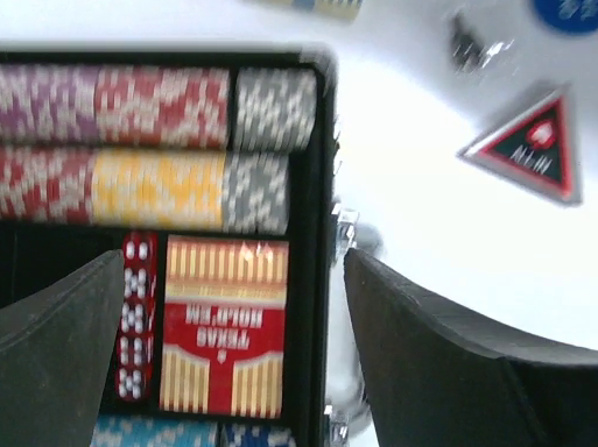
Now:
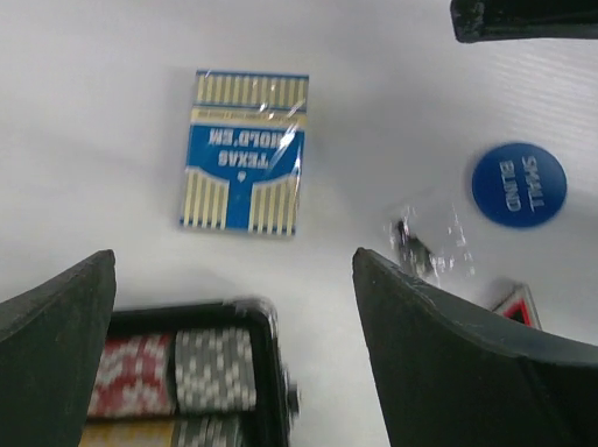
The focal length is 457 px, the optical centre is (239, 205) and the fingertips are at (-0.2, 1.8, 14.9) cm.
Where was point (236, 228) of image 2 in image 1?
out of view
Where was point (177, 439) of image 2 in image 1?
[231, 158]
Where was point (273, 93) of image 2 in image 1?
out of view
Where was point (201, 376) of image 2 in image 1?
[264, 99]
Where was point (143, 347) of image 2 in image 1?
[208, 70]
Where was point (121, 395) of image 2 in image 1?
[183, 111]
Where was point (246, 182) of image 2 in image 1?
out of view
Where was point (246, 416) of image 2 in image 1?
[295, 154]
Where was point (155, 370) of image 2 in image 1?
[219, 92]
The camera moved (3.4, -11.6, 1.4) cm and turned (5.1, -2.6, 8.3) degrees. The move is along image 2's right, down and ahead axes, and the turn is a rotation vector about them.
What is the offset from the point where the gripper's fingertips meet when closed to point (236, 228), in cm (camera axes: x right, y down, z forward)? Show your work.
Same point in image 1: out of view, so can't triangulate
Estimated depth ≈ 24.8 cm
Right of the camera = (x - centre x) · depth / focal length = (236 - 239) · 24.8 / 457 = -0.2 cm
Down from the camera = (y - centre y) · depth / focal length = (228 - 205) · 24.8 / 457 = 1.2 cm
Offset = (right, down, depth) - fingertips = (-0.2, 1.2, 24.8) - (-0.2, 1.8, 14.9) = (0.0, -0.6, 9.9) cm
Is that point where the fingertips would close? no
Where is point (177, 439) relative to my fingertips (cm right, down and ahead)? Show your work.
Same point in image 1: (231, 158)
Lens distortion: small
Corrected for the turn = (231, 158) rotated by (-5.1, 2.6, -8.3) degrees = (248, 199)
Disparity in y = 199 - 439 = -240 px
Pixels from centre = 199 - 205 = -6 px
Depth = (focal length · move down - pixels from centre · move ahead) / disparity = (457 · (-11.6) - (-6) · 1.4) / (-240) = (-5301.2 - (-8.4)) / (-240) = -5292.8 / (-240) = 22.1 cm
Right of the camera = (x - centre x) · depth / focal length = (177 - 239) · 22.1 / 457 = -3.0 cm
Down from the camera = (y - centre y) · depth / focal length = (439 - 205) · 22.1 / 457 = 11.3 cm
Offset = (right, down, depth) - fingertips = (-3.0, 11.3, 22.1) - (-0.2, 1.8, 14.9) = (-2.8, 9.5, 7.2) cm
Is that point where the fingertips would close? no
